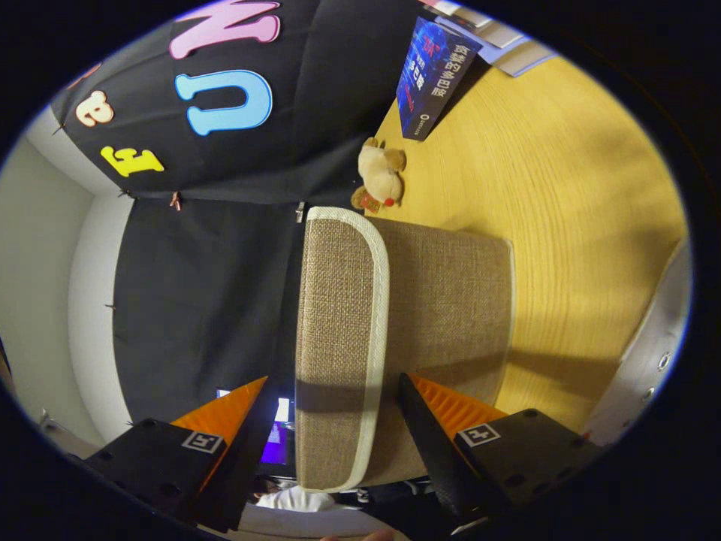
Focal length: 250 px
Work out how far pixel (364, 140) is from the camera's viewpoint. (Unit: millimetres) ~756 mm.
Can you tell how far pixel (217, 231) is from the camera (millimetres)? ~1104 mm.
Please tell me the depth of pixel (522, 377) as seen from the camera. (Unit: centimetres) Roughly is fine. ~16 cm.
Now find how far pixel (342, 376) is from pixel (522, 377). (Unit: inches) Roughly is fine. ~6 in.
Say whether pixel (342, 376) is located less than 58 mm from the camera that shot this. Nope.
